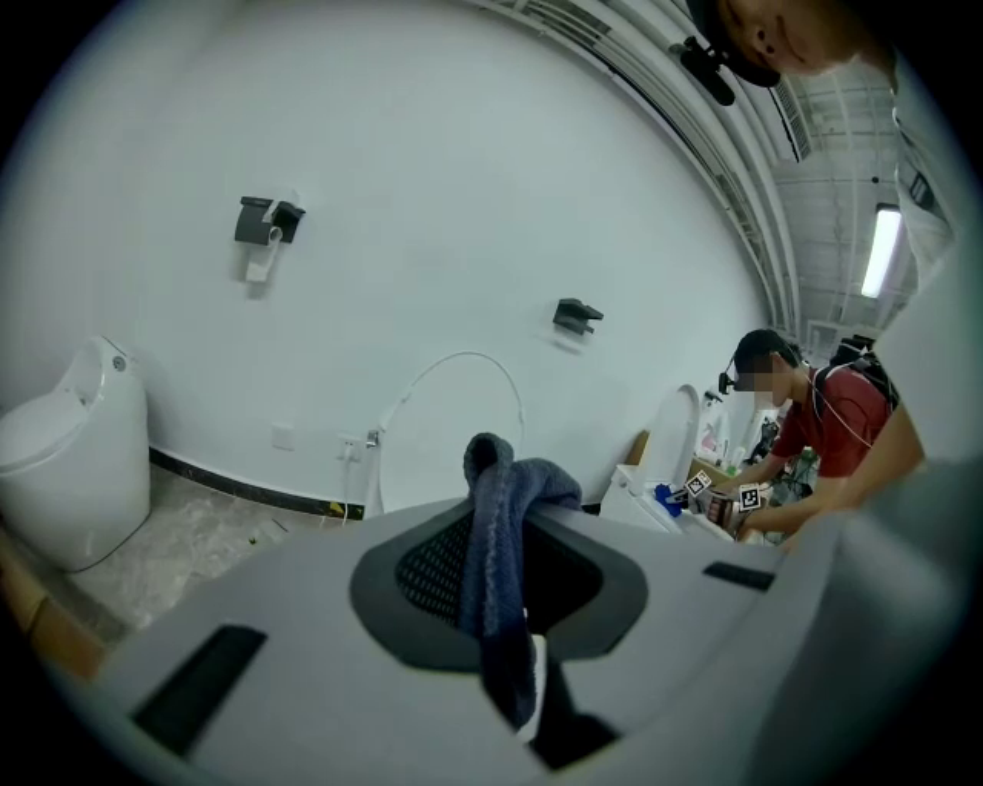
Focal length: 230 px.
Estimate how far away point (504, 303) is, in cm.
80.6
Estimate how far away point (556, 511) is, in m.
0.09
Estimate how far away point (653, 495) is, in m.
0.86
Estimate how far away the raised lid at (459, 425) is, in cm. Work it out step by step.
Physical size: about 33.3 cm
Endpoints: (383, 442), (520, 412)
Apparent size = sqrt((520 - 383)^2 + (442 - 412)^2) = 140 px
Depth = focal length * physical size / apparent size = 230 * 33.3 / 140 = 54.7 cm
